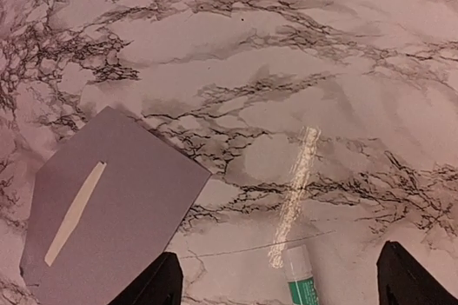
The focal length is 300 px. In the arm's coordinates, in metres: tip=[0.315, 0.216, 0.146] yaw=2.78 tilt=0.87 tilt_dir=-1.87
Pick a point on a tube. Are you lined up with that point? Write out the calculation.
Tube: pixel (302, 288)
Where the gripper would land if lowered straight down: (285, 252)
Offset right in the picture: about 0.013 m
Offset up in the picture: about -0.026 m
Picture right, in the arm's axes = (cos(yaw), sin(yaw)) = (cos(2.78), sin(2.78)) = (-0.935, 0.354)
Picture up, in the arm's axes = (-sin(yaw), cos(yaw)) = (-0.354, -0.935)
Move = offset right * picture right + offset up * picture up = 0.013 * (-0.935, 0.354) + (-0.026) * (-0.354, -0.935) = (-0.003, 0.029) m
Goal = tip + move = (0.315, 0.216) + (-0.003, 0.029) = (0.312, 0.245) m
Length of the move = sqrt((-0.003)^2 + 0.029^2) = 0.029 m
Lined up (within 0.02 m)? 0.029 >= 0.02, so no
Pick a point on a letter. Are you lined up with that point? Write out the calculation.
Letter: pixel (77, 213)
Where the gripper would land if lowered straight down: (285, 252)
Offset right in the picture: about -0.201 m
Offset up in the picture: about 0.022 m
Picture right, in the arm's axes = (cos(yaw), sin(yaw)) = (cos(2.78), sin(2.78)) = (-0.935, 0.354)
Picture up, in the arm's axes = (-sin(yaw), cos(yaw)) = (-0.354, -0.935)
Move = offset right * picture right + offset up * picture up = -0.201 * (-0.935, 0.354) + 0.022 * (-0.354, -0.935) = (0.180, -0.092) m
Goal = tip + move = (0.315, 0.216) + (0.180, -0.092) = (0.495, 0.124) m
Length of the move = sqrt(0.180^2 + (-0.092)^2) = 0.202 m
Lined up (within 0.02 m)? 0.202 >= 0.02, so no
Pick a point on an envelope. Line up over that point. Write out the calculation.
Envelope: pixel (121, 205)
Where the gripper would land if lowered straight down: (285, 252)
Offset right in the picture: about -0.148 m
Offset up in the picture: about 0.035 m
Picture right, in the arm's axes = (cos(yaw), sin(yaw)) = (cos(2.78), sin(2.78)) = (-0.935, 0.354)
Picture up, in the arm's axes = (-sin(yaw), cos(yaw)) = (-0.354, -0.935)
Move = offset right * picture right + offset up * picture up = -0.148 * (-0.935, 0.354) + 0.035 * (-0.354, -0.935) = (0.126, -0.085) m
Goal = tip + move = (0.315, 0.216) + (0.126, -0.085) = (0.441, 0.131) m
Length of the move = sqrt(0.126^2 + (-0.085)^2) = 0.152 m
Lined up already (within 0.02 m)? 0.152 >= 0.02, so no
